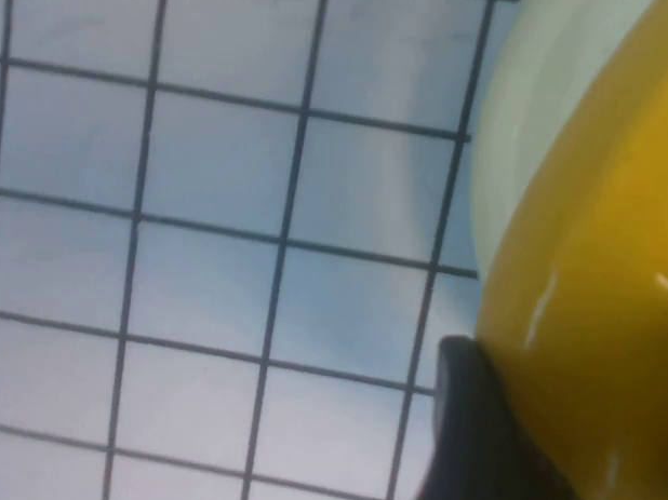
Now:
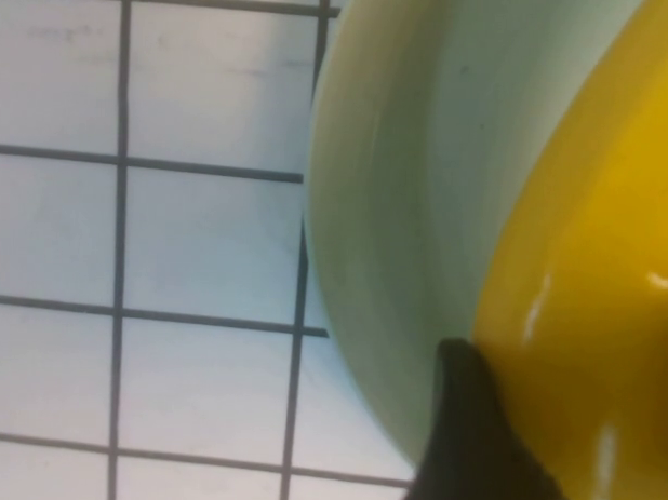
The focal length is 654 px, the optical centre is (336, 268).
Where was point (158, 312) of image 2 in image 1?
[313, 246]
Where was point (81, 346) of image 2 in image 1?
[246, 270]
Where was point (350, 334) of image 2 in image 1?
[480, 271]
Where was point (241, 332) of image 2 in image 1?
[382, 266]
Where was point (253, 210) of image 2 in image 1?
[403, 163]
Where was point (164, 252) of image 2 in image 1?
[324, 195]
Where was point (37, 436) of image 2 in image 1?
[200, 345]
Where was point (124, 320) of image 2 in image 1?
[284, 250]
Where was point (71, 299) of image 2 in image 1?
[242, 230]
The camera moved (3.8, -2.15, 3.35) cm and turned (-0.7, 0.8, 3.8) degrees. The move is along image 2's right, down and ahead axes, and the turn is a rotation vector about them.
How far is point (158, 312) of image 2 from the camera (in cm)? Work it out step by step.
In image 1: (313, 246)
Lens distortion: small
Corrected for the turn = (313, 246) rotated by (0.7, -0.8, -3.8) degrees = (302, 240)
Shift in x = 302 - 158 = 144 px
Pixels from centre = 302 - 336 = -34 px
Depth = (focal length · move right - pixels from centre · move ahead) / shift = (654 · 3.8 - (-34) · 3.35) / 144 = (2485.2 - (-113.9)) / 144 = 2599.1 / 144 = 18.0 cm
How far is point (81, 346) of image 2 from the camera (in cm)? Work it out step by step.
In image 1: (246, 270)
Lens distortion: small
Corrected for the turn = (246, 270) rotated by (0.7, -0.8, -3.8) degrees = (237, 268)
Shift in x = 237 - 81 = 156 px
Pixels from centre = 237 - 336 = -99 px
Depth = (focal length · move right - pixels from centre · move ahead) / shift = (654 · 3.8 - (-99) · 3.35) / 156 = (2485.2 - (-331.65)) / 156 = 2816.85 / 156 = 18.1 cm
